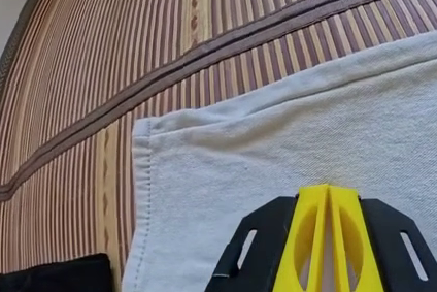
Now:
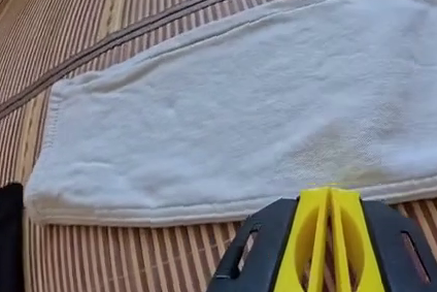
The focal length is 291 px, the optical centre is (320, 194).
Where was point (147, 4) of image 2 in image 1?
[244, 2]
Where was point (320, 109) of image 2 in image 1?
out of view
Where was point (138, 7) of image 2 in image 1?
[232, 5]
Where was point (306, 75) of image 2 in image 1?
out of view
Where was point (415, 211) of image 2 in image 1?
out of view
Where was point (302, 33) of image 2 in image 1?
out of view
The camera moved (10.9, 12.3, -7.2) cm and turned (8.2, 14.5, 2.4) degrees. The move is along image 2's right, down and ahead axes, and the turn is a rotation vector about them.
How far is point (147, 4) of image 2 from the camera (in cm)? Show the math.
In image 1: (244, 2)
Lens distortion: too large to triangulate
Depth ≈ 34.7 cm
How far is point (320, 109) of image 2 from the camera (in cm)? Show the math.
In image 1: out of view, so can't triangulate
Depth ≈ 26.4 cm
